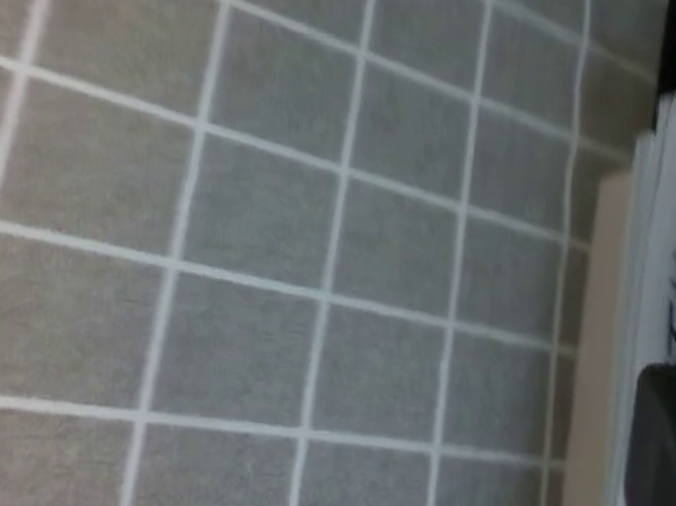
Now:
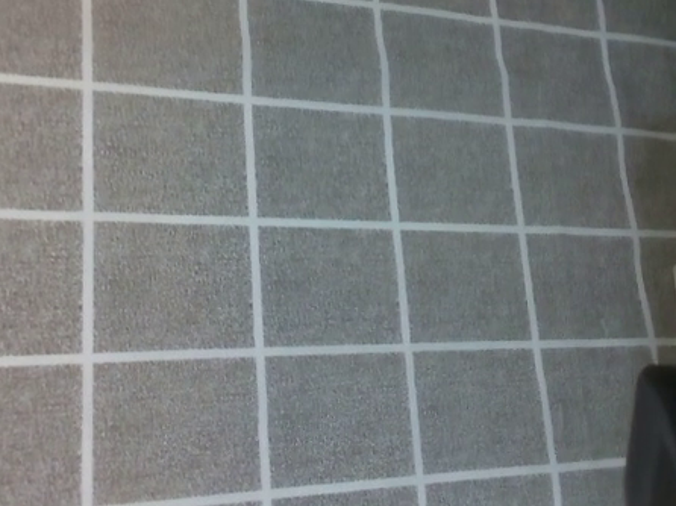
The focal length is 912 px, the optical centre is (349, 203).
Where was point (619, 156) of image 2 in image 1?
[578, 66]
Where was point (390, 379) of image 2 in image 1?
[323, 192]
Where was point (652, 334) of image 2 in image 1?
[567, 231]
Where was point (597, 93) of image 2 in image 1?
[575, 1]
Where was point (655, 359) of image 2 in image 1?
[563, 257]
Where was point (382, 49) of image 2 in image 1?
out of view
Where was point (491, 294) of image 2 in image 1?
[435, 148]
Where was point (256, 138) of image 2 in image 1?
out of view
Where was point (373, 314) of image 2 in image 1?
[323, 127]
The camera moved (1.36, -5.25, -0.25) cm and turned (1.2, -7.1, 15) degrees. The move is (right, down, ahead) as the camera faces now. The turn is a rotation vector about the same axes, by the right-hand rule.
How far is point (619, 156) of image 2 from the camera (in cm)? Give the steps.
Match in image 1: (578, 66)
Lens distortion: small
Without the rotation = (578, 66) rotated by (-1.2, 7.1, -15) degrees = (657, 9)
Disparity in y = 9 - 156 = -147 px
Pixels from centre = 9 - 203 = -194 px
Depth = (focal length · move down - pixels from centre · move ahead) / disparity = (912 · (-5.25) - (-194) · (-0.25)) / (-147) = (-4788 - 48.5) / (-147) = -4836.5 / (-147) = 32.9 cm
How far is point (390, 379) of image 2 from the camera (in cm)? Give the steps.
Match in image 1: (323, 192)
Lens distortion: small
Without the rotation = (323, 192) rotated by (-1.2, 7.1, -15) degrees = (436, 203)
Disparity in y = 203 - 379 = -176 px
Pixels from centre = 203 - 203 = 0 px
Depth = (focal length · move down - pixels from centre · move ahead) / disparity = (912 · (-5.25) - 0 · (-0.25)) / (-176) = (-4788 - 0) / (-176) = -4788 / (-176) = 27.2 cm
